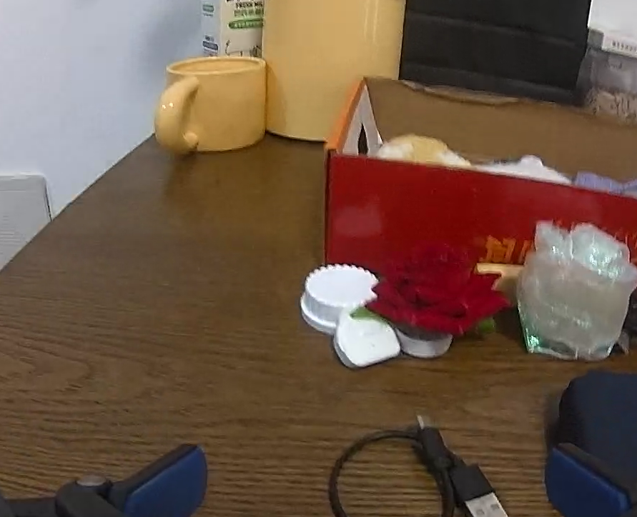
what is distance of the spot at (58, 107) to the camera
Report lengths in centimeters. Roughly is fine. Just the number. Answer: 80
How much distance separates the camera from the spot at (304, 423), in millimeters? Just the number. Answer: 206
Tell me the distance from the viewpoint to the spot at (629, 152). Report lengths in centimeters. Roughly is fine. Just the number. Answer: 45
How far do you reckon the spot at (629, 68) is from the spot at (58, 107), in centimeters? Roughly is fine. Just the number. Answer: 84
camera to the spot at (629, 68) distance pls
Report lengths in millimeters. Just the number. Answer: 524
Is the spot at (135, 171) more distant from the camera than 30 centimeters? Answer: yes
